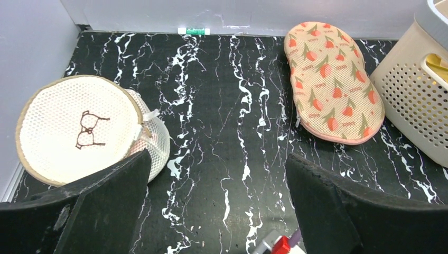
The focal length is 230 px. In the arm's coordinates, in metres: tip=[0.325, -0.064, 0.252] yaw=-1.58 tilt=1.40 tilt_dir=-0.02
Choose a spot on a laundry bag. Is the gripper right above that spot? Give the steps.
Laundry bag: pixel (80, 129)
Where the gripper would land: (210, 218)
Gap right in the picture ~ -0.186 m
Gap up in the picture ~ 0.098 m
Picture right, in the arm's axes = (cos(yaw), sin(yaw)) = (cos(-1.58), sin(-1.58)) = (-0.009, -1.000)
Picture up, in the arm's axes = (-sin(yaw), cos(yaw)) = (1.000, -0.009)
Move = gap right * picture right + gap up * picture up = -0.186 * (-0.009, -1.000) + 0.098 * (1.000, -0.009) = (0.100, 0.185) m
Target = tip + move = (0.325, -0.064) + (0.100, 0.185) = (0.425, 0.121) m
Length of the move = sqrt(0.100**2 + 0.185**2) = 0.210 m
Lined up (within 0.02 m)? 0.210 >= 0.02, so no
